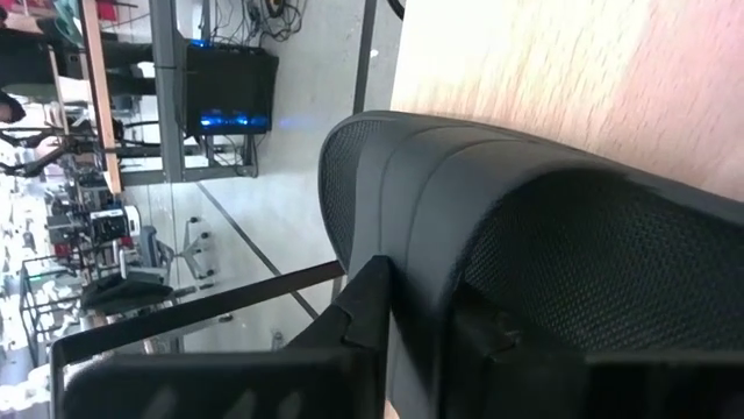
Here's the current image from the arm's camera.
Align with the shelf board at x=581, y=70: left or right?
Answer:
right
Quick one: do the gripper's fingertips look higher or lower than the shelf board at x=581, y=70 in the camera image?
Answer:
lower
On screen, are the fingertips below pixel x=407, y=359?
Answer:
no
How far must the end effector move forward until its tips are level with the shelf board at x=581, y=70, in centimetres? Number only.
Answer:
1.4
